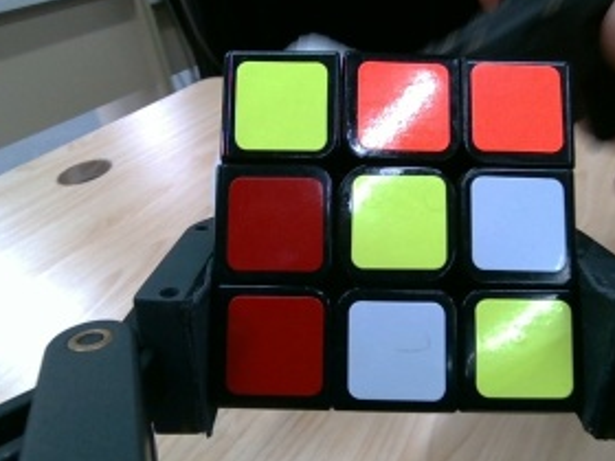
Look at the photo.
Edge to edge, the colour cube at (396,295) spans 0.06m.
